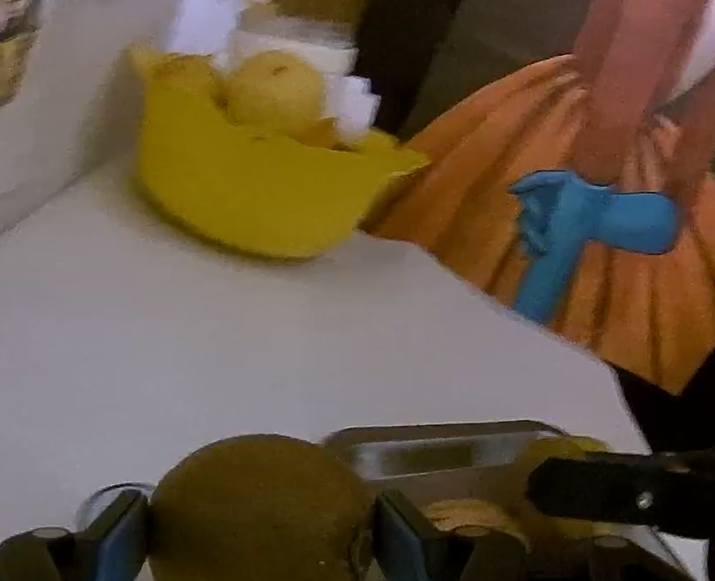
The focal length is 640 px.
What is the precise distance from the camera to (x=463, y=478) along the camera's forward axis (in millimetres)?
316

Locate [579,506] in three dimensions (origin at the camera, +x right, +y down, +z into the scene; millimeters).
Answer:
(69, 63, 177)

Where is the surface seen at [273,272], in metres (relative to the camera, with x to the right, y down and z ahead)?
(-0.057, -0.012, 0.429)

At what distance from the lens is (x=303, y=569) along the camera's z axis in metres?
0.133

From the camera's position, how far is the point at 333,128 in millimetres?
430

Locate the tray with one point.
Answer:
[453, 447]

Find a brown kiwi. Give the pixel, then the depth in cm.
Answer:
(255, 520), 13.6 cm

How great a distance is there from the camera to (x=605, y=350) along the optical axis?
898 millimetres

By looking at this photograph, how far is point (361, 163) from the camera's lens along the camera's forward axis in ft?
1.228

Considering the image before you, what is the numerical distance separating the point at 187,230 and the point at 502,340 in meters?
0.268

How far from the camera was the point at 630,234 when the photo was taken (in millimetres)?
823

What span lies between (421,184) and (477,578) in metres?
0.735

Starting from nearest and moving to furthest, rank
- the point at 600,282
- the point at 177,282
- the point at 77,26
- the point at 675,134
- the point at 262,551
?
1. the point at 262,551
2. the point at 77,26
3. the point at 177,282
4. the point at 675,134
5. the point at 600,282

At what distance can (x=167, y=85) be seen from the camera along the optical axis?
0.364 meters

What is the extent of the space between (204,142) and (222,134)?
0.051ft

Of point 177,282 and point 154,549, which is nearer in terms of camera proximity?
point 154,549

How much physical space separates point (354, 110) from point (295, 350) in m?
0.206

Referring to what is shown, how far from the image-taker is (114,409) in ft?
0.809

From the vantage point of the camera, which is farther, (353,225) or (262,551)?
(353,225)
